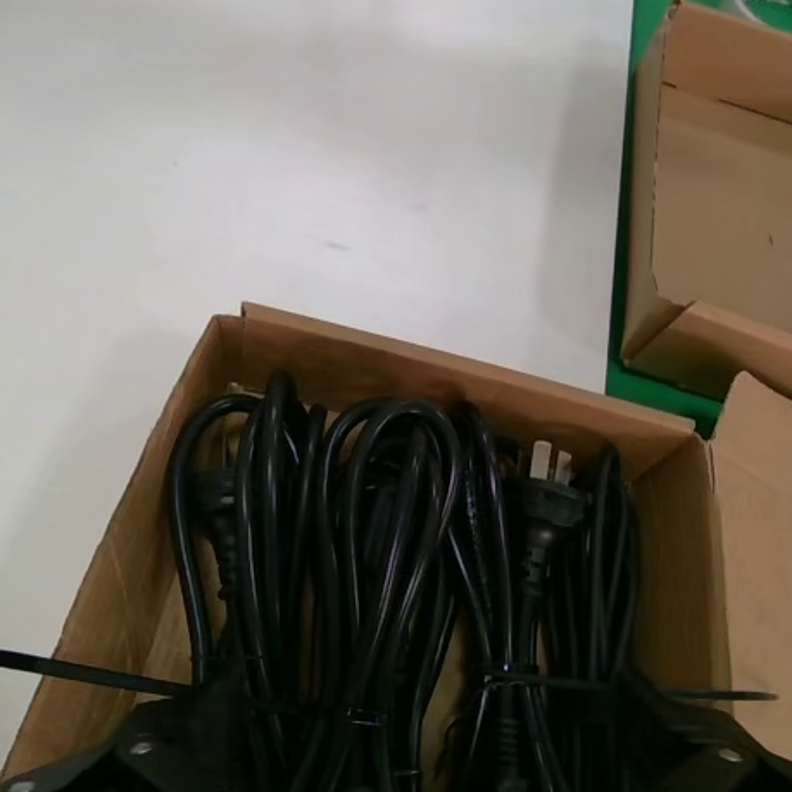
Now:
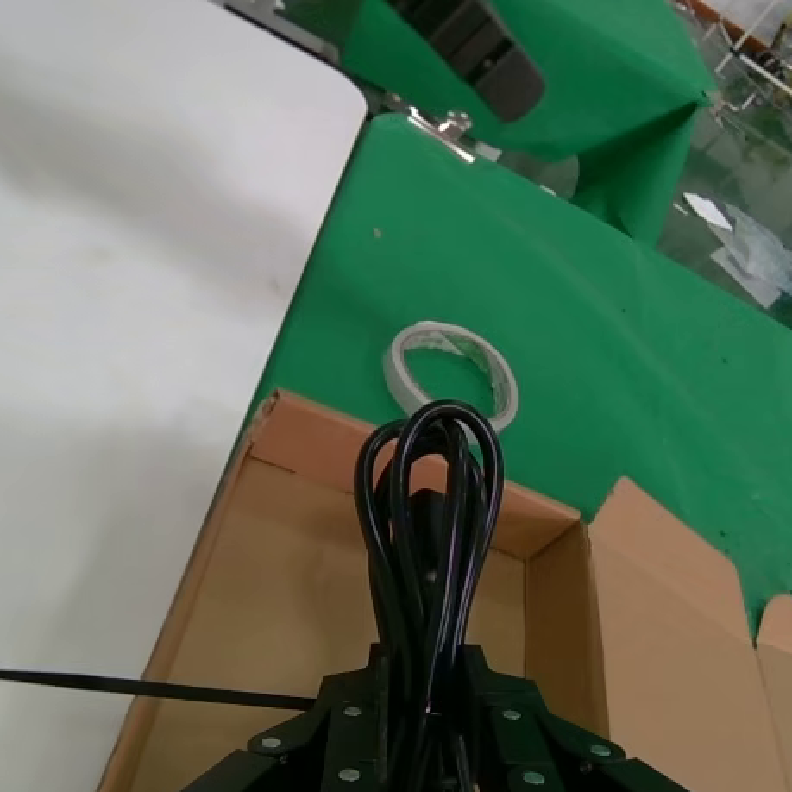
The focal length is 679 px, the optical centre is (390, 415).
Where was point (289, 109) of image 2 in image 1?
out of view
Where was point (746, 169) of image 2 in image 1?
out of view
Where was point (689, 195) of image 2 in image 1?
out of view
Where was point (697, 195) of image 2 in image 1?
out of view
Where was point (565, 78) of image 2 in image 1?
out of view
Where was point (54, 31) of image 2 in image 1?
out of view
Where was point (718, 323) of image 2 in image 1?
out of view
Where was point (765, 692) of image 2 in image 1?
out of view
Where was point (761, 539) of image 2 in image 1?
out of view
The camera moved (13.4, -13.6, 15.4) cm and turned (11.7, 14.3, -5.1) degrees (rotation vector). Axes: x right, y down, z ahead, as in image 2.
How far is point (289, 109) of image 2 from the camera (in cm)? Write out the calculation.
Match in image 1: out of view, so can't triangulate
Depth ≈ 56.8 cm
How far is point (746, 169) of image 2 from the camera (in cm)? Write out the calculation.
Match in image 1: out of view, so can't triangulate
Depth ≈ 360.8 cm
